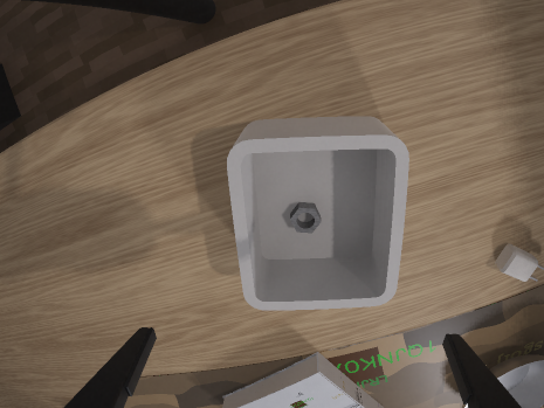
you're the gripper. is the bin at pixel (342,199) less than 28 cm from your fingertips?

yes

Is the plug or the bowl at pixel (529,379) nearer my end effector?

the plug

Could you work out how far sideways the hand has to go to line up with the nut in centimetres?

right by 0.5 cm

teleop check: sideways distance from claw to pixel (136,227) in centimetres?

left by 13.3 cm

if the hand moves 30 cm straight ahead, does it still fall short of the nut

no

pointing at pixel (198,142): required horizontal and vertical move
[centimetres]

left by 7.3 cm; up by 2.5 cm

Which side of the fingers is pixel (13,150) on, and how far over in centimetres?

left by 24.7 cm

Along the approach direction, how far must the gripper still advance to reach pixel (198,142) in centimetres?

15.5 cm

